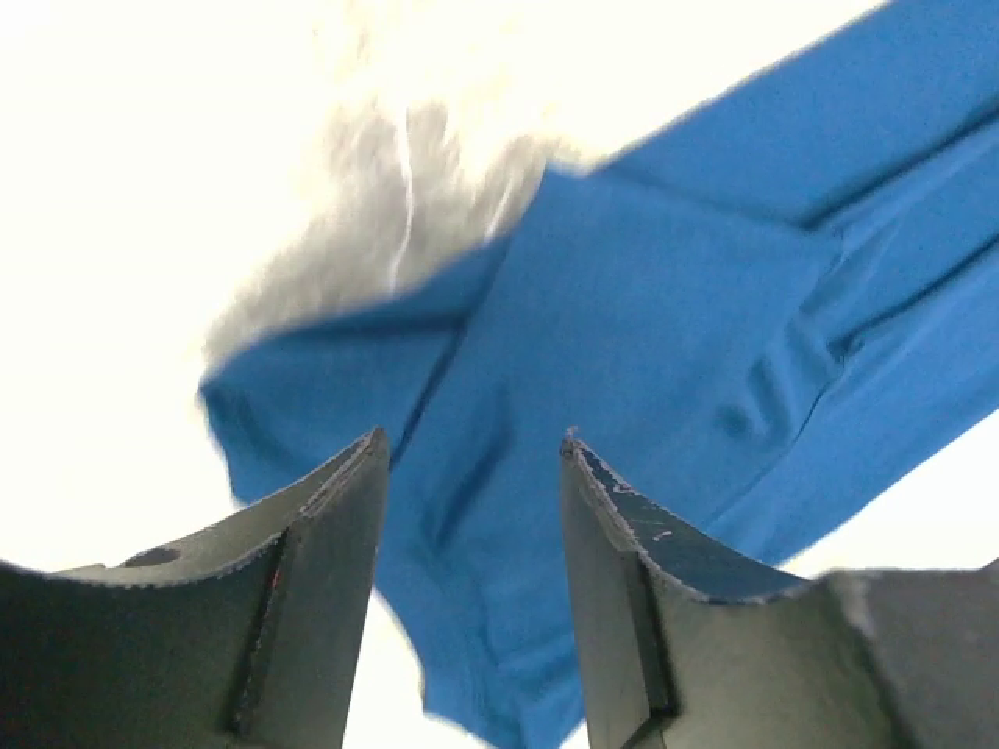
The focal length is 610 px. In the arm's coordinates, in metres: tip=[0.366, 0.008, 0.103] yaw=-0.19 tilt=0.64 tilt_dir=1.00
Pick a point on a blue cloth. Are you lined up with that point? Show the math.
Blue cloth: at (754, 308)
Where the gripper would land, going straight down: (421, 360)
Gap right in the picture: about 0.133 m
Gap up in the picture: about 0.017 m
Picture right, in the arm's axes = (cos(yaw), sin(yaw)) = (cos(-0.19), sin(-0.19)) = (0.982, -0.189)
Picture up, in the arm's axes = (-sin(yaw), cos(yaw)) = (0.189, 0.982)
Move = gap right * picture right + gap up * picture up = 0.133 * (0.982, -0.189) + 0.017 * (0.189, 0.982) = (0.134, -0.008) m
Goal = tip + move = (0.366, 0.008) + (0.134, -0.008) = (0.500, 0.000) m
Length of the move = sqrt(0.134^2 + (-0.008)^2) = 0.134 m
Lined up (within 0.02 m)? 0.134 >= 0.02, so no
